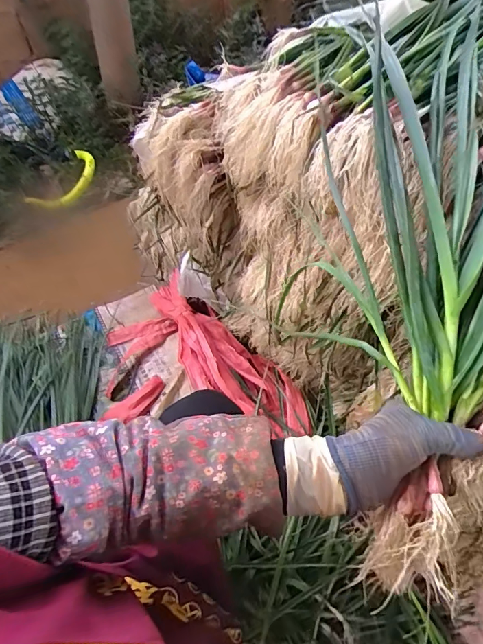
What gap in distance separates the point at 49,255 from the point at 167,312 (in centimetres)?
74.6

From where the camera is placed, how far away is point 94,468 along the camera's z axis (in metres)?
0.327

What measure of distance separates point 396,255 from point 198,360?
2.078 feet

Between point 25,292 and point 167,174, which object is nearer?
point 167,174

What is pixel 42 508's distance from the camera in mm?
284

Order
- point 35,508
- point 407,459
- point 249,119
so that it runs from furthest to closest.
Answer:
point 249,119
point 407,459
point 35,508

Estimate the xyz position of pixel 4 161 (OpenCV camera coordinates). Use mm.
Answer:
(-1039, -705, 1764)

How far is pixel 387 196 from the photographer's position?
427mm

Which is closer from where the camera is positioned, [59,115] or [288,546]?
[288,546]

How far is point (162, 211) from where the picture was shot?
3.721 feet

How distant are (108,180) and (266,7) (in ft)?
4.187

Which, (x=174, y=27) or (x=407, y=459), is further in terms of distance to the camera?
(x=174, y=27)

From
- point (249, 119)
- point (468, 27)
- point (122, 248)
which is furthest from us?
point (122, 248)

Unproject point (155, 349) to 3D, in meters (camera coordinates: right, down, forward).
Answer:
(-0.235, 0.076, 1.099)

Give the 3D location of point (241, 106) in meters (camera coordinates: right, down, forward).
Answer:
(-0.001, -0.361, 0.674)

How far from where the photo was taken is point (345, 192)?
52.7cm

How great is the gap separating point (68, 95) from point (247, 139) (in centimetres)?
156.5

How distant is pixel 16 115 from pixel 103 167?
1.980 feet

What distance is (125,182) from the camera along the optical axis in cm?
167.5

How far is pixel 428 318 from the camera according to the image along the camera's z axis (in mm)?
372

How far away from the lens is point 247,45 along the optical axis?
7.323ft

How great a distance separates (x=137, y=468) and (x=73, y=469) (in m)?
0.050

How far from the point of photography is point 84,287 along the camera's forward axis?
1515 millimetres
